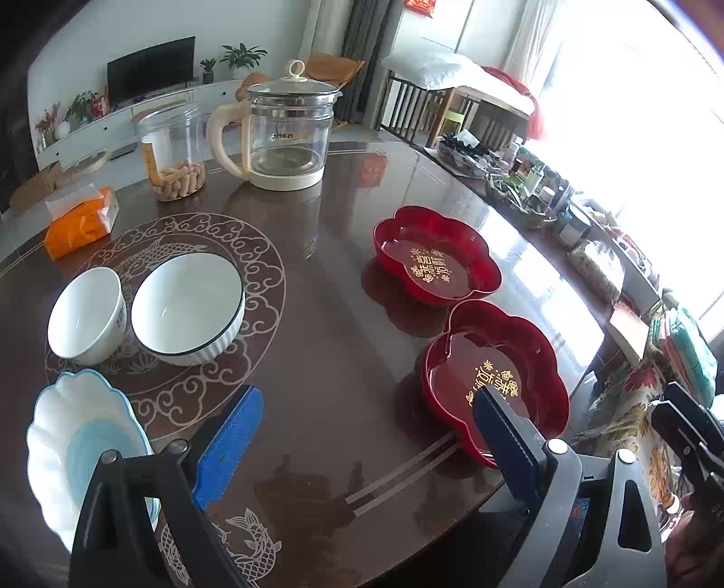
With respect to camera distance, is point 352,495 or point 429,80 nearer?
point 352,495

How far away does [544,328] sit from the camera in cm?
36.0

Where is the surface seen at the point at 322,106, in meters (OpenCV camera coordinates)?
(-0.066, -0.307, 0.332)

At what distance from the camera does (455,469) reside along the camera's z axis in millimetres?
223

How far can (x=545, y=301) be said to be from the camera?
1.311 feet

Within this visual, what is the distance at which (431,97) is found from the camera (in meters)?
1.666

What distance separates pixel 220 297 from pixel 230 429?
0.625 feet

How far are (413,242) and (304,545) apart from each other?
0.386 metres

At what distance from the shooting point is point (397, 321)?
31.0 cm

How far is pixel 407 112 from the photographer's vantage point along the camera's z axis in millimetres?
1810

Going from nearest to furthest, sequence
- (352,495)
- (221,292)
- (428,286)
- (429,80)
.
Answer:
1. (352,495)
2. (221,292)
3. (428,286)
4. (429,80)

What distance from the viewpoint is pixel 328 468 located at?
20.5 cm

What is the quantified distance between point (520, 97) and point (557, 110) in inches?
31.99

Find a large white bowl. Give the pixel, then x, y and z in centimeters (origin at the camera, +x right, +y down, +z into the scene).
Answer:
(188, 303), at (-17.4, -0.7, 23.3)

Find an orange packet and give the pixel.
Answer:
(82, 222)

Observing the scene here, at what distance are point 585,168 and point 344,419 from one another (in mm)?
3192

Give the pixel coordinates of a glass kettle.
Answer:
[285,136]

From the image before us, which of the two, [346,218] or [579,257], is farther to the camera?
[579,257]

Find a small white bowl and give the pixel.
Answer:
[86,315]

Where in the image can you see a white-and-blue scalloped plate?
[73, 448]

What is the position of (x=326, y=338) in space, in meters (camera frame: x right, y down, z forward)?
(-0.040, 0.028, 0.280)

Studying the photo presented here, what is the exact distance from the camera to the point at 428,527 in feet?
0.608
